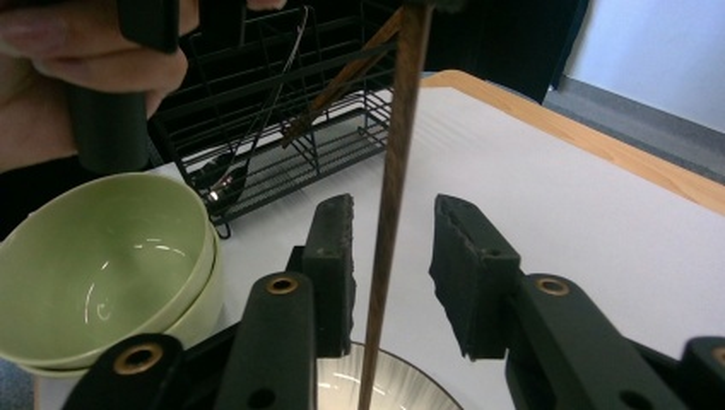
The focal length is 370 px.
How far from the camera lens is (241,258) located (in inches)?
12.24

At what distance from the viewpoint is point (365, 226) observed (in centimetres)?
33.1

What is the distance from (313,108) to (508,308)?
308 millimetres

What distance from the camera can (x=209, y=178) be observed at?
330mm

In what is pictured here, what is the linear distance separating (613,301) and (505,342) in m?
0.24

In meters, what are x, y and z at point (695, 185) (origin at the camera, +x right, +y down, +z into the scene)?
(0.339, -0.019, 0.374)

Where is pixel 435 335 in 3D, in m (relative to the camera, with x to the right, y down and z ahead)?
(0.050, 0.090, 0.252)

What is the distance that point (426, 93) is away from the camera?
1.671ft

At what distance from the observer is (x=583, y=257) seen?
11.57 inches

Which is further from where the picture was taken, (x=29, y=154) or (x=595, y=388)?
(x=29, y=154)

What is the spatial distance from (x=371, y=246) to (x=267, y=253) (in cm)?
8.8

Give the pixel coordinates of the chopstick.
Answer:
[394,187]

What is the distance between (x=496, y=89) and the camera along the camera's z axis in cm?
54.7

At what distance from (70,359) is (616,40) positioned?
194.0cm

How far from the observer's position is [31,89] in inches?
5.12

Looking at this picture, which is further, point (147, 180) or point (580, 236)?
point (580, 236)

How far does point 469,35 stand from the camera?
1.40m

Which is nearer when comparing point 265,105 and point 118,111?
point 118,111
